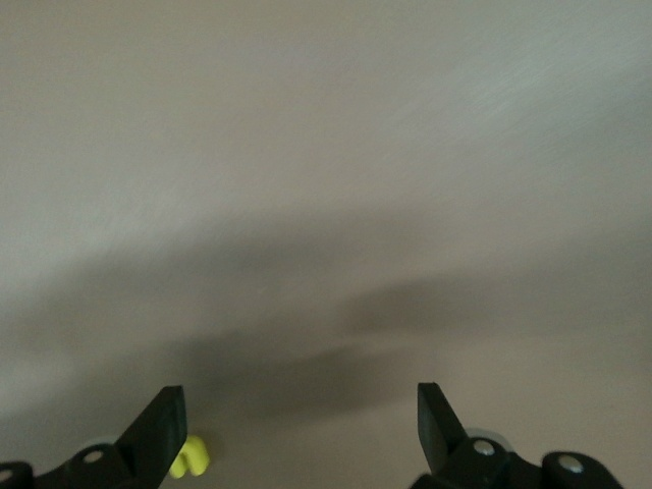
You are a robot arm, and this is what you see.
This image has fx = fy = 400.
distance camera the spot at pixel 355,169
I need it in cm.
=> 21.1
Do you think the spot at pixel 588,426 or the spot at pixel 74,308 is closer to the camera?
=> spot at pixel 588,426
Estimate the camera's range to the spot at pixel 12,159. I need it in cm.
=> 23.7
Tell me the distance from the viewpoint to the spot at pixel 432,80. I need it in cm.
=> 19.8
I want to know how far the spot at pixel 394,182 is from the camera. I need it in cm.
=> 20.9
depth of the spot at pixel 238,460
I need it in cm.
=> 25.2
